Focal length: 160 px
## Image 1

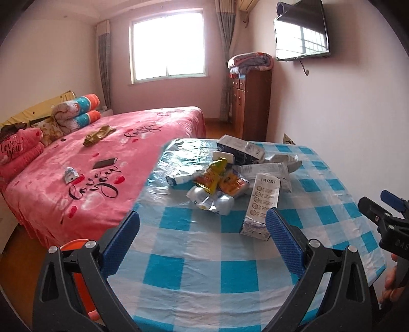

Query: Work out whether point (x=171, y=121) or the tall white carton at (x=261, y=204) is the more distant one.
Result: point (x=171, y=121)
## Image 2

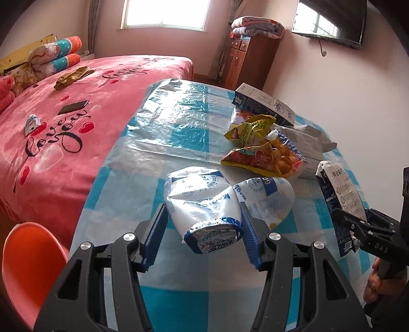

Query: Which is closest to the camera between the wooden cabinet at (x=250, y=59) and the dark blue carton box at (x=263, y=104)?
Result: dark blue carton box
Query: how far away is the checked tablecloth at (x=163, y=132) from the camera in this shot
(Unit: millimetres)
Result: 219
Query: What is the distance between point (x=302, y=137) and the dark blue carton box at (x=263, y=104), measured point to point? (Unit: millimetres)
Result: 91
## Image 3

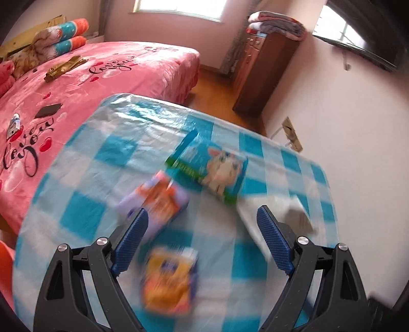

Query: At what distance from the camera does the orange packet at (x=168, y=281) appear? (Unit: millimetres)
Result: 127
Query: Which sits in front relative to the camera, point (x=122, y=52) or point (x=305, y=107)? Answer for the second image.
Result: point (x=305, y=107)
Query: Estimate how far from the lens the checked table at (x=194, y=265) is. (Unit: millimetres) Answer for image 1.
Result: 204
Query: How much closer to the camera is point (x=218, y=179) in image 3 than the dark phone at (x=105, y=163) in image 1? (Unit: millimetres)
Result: 491
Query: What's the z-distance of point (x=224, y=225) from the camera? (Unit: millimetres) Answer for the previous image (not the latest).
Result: 88
